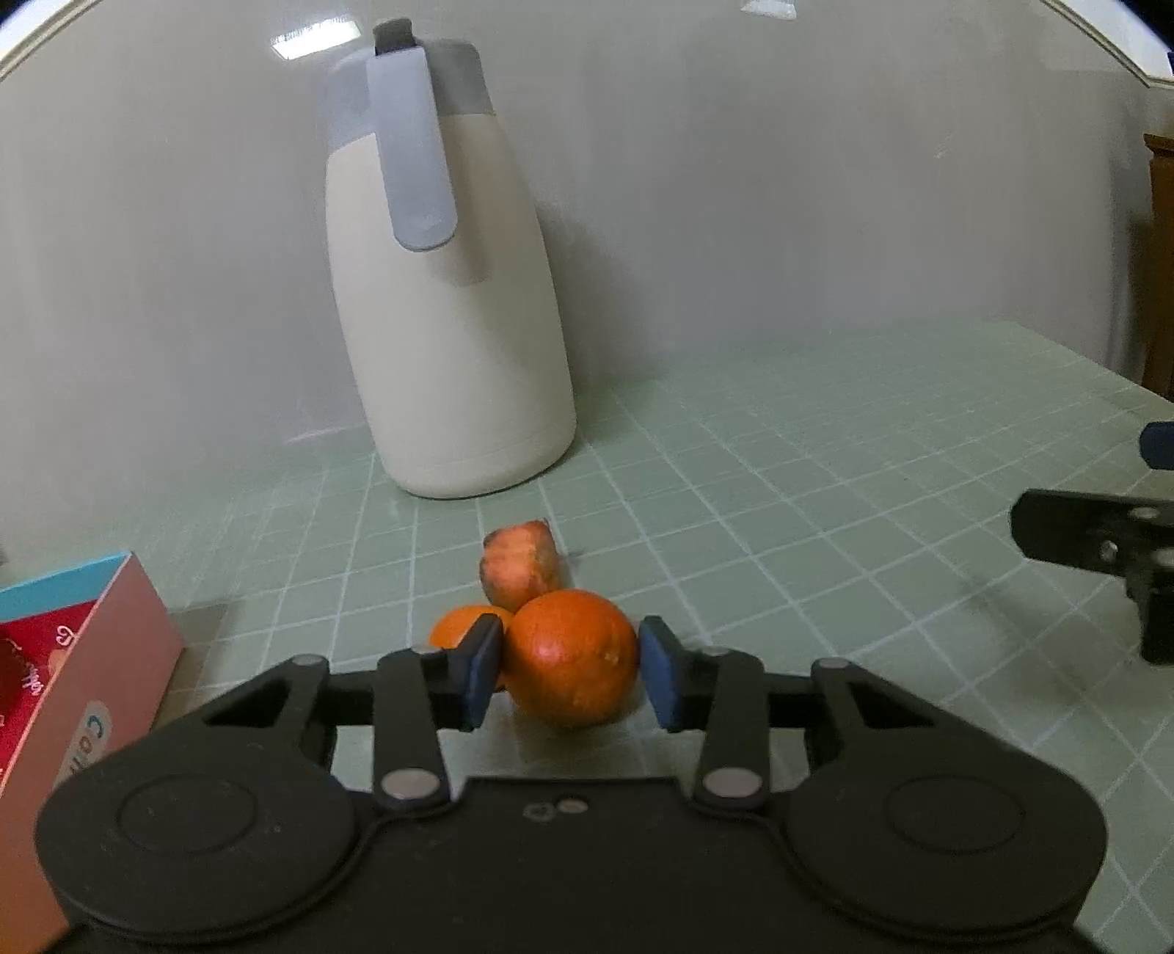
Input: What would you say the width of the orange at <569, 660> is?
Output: Somewhere near 1.5 inches.
